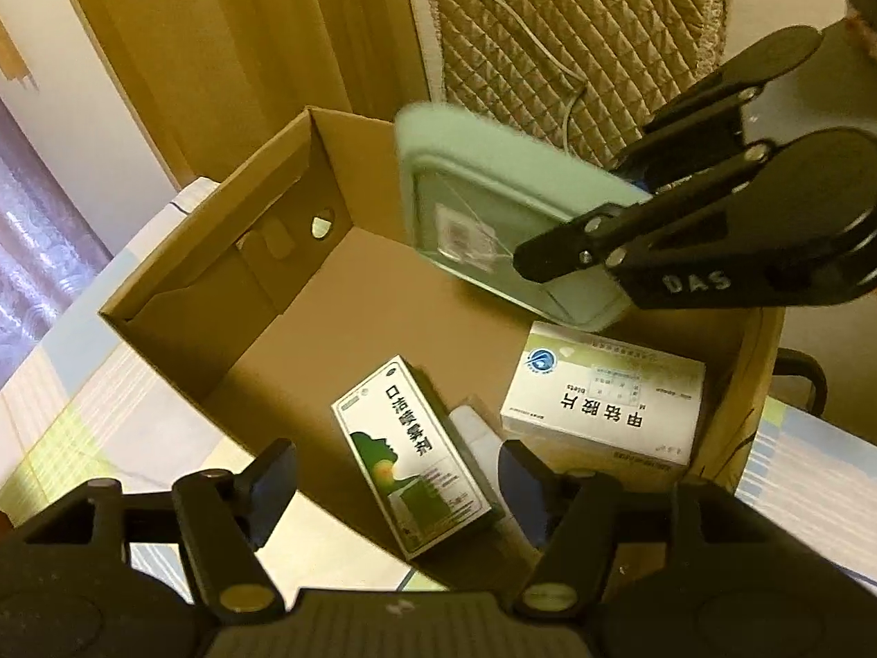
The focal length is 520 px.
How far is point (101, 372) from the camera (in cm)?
43.2
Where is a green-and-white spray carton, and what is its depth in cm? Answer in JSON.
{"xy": [409, 456], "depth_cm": 28.8}
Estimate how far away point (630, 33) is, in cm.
52.3
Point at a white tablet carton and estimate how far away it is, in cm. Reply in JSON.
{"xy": [603, 402], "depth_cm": 29.5}
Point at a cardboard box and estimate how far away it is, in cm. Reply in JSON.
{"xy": [188, 305], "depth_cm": 33.8}
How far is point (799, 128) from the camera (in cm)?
11.0
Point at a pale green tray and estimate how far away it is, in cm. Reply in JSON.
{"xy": [478, 207], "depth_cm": 20.7}
